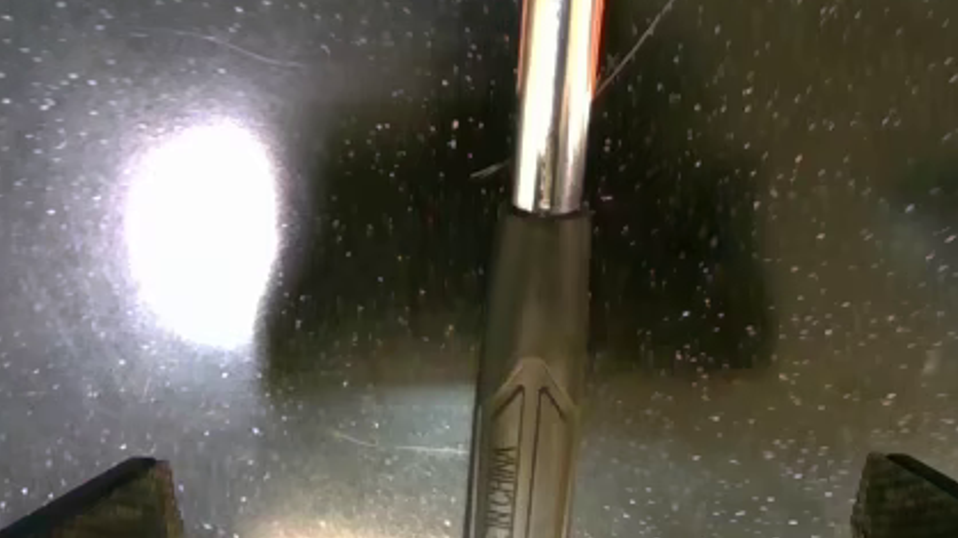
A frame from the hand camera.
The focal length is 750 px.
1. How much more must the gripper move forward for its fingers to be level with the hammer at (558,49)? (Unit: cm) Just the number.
2.5
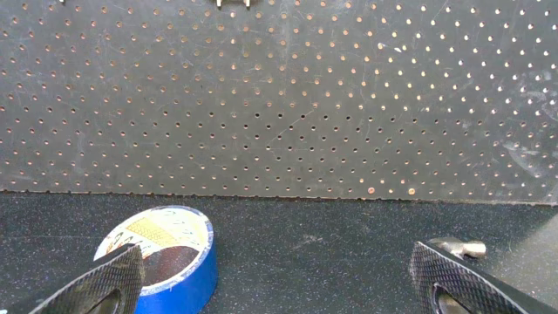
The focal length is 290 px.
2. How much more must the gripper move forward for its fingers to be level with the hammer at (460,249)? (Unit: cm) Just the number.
13.5
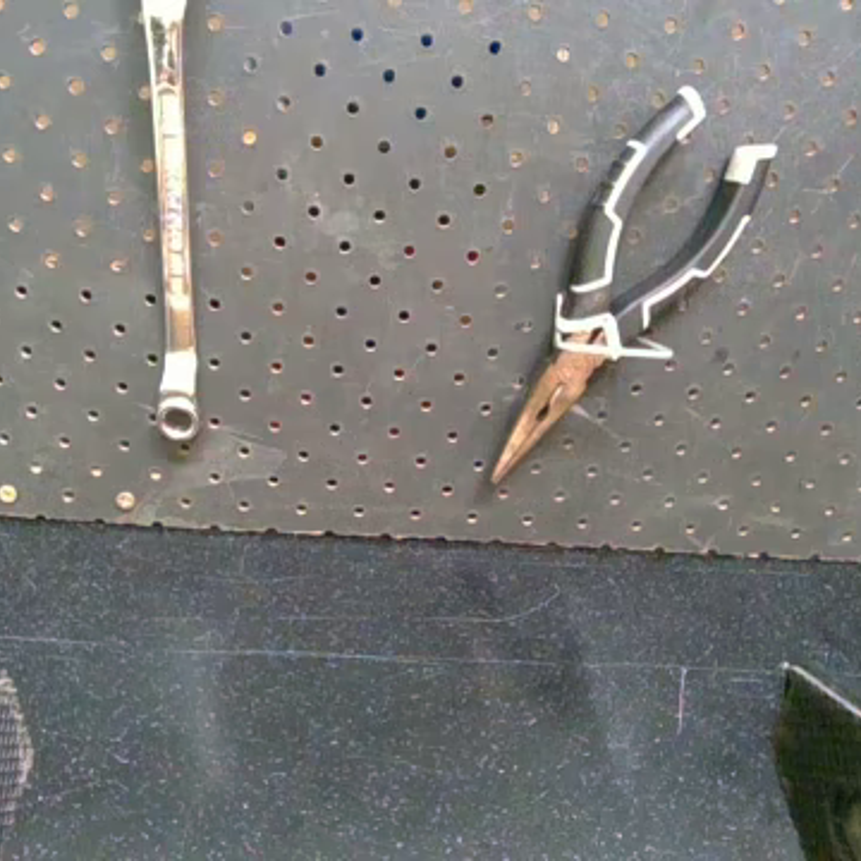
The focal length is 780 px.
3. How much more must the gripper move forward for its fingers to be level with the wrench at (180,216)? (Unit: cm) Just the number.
22.9
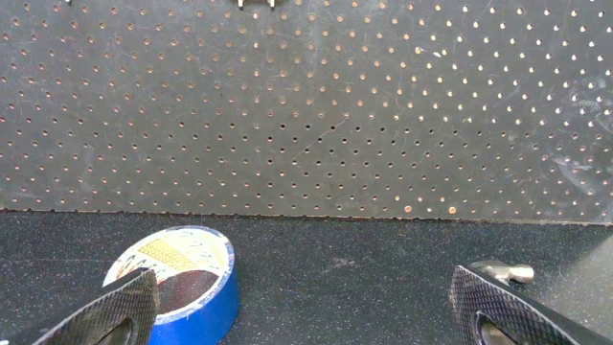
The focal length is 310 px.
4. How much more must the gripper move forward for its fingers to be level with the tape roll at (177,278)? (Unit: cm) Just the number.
12.7
